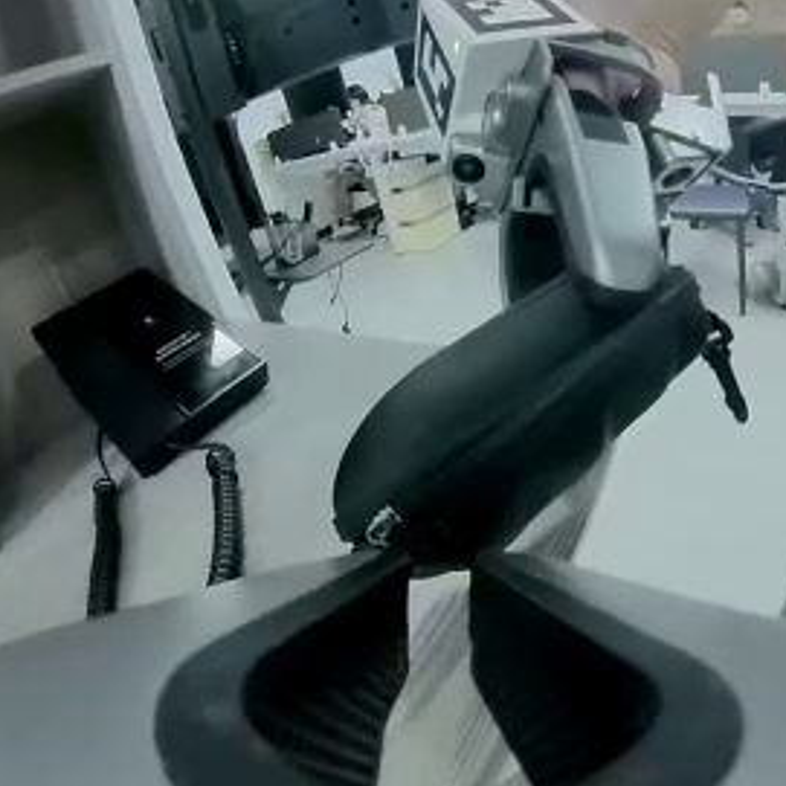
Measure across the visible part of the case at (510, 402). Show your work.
Actual size ~ 5.4 cm
Opposite edges: (457, 343), (580, 478)
Size in pixels = sqrt((580 - 457)**2 + (478 - 343)**2) = 183 px
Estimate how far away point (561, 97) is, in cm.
15.3
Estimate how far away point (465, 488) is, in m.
0.106
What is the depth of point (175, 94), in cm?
76.0
